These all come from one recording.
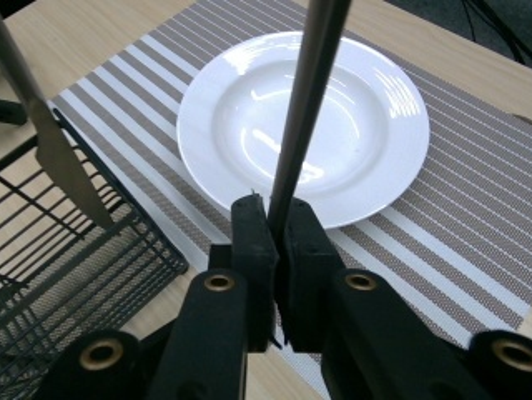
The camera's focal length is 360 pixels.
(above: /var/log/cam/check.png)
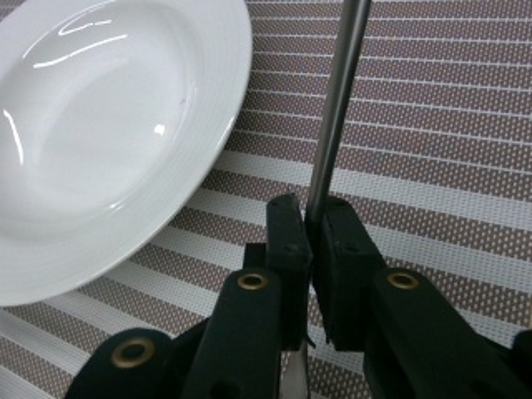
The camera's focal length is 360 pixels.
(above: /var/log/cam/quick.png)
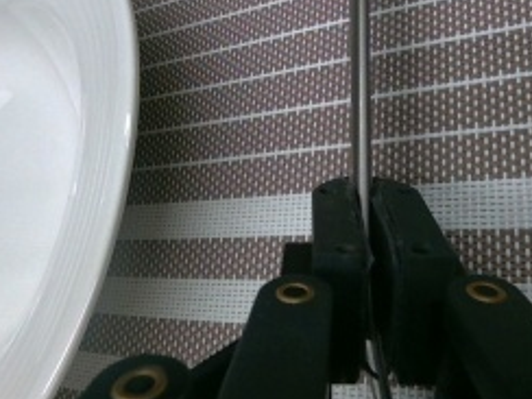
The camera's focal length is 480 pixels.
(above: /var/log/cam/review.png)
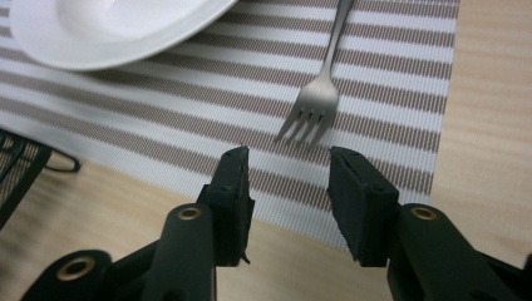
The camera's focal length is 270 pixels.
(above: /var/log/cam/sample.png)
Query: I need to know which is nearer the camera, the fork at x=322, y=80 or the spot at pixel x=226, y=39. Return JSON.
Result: {"answer": "fork at x=322, y=80"}
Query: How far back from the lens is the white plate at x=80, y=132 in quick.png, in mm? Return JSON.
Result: {"answer_mm": 218}
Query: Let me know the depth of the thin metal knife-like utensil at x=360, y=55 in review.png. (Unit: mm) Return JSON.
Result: {"answer_mm": 96}
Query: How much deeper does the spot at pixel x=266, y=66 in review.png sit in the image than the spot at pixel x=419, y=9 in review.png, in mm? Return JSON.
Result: {"answer_mm": 23}
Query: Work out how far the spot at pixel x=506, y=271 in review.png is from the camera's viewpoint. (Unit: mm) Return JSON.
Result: {"answer_mm": 94}
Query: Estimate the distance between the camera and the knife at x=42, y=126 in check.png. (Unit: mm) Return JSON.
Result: {"answer_mm": 184}
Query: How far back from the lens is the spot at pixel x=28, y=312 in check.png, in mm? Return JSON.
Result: {"answer_mm": 252}
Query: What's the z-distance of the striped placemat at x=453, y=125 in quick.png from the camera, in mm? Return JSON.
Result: {"answer_mm": 153}
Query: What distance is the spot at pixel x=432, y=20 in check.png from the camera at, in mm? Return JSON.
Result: {"answer_mm": 1332}
